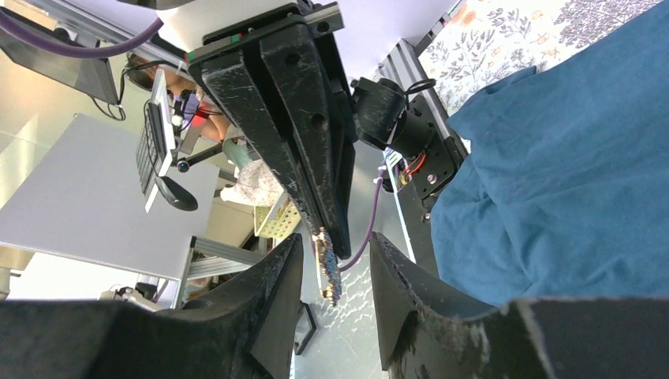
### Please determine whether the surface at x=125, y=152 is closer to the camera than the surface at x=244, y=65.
no

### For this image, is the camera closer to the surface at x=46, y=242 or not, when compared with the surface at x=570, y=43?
no

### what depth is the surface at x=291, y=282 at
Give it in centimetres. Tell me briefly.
About 11.0 cm.

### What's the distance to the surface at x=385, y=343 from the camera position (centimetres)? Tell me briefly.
9.8 cm, roughly.

